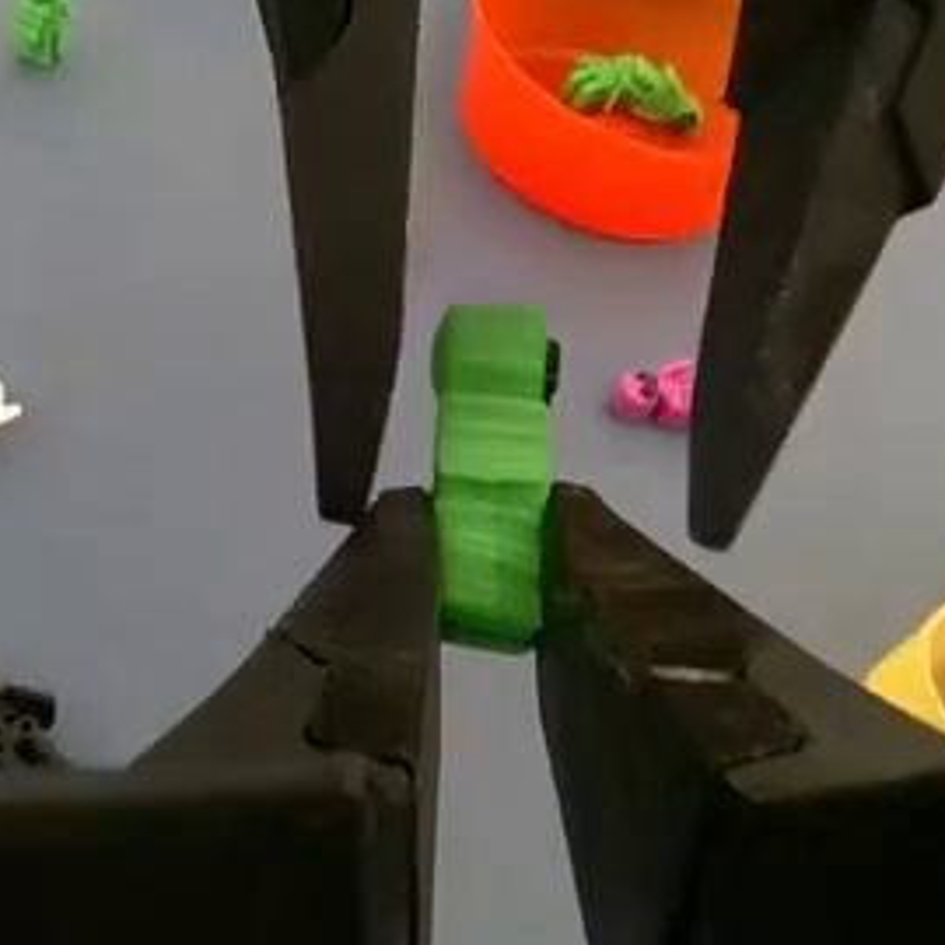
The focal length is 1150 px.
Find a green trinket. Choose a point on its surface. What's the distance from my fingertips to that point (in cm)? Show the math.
Where the fingertips would meet: pixel (487, 569), depth ≈ 10.9 cm
Green trinket: pixel (491, 502), depth ≈ 10.2 cm
Ahead = object depth - fingertip depth = 10.2 - 10.9 = -0.7 cm
Right of the fingertips ≈ 0.0 cm
Down from the fingertips ≈ -0.7 cm
Distance = sqrt(ahead^2 + right^2 + down^2) = sqrt((-0.7)^2 + 0.0^2 + (-0.7)^2) = 1.0 cm
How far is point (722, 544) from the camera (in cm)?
10.4
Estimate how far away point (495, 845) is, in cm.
23.8
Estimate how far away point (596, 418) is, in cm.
31.9
